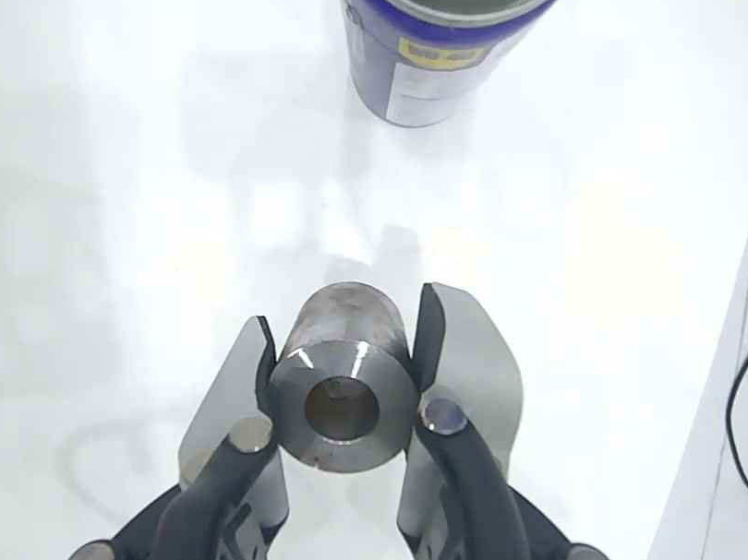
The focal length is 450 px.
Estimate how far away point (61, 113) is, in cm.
16.2
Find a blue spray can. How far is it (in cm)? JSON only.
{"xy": [429, 25], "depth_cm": 7.1}
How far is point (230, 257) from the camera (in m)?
0.174
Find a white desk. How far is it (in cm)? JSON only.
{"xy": [12, 90], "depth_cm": 16.1}
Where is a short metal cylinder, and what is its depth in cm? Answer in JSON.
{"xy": [343, 405], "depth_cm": 10.3}
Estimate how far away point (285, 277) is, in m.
0.175
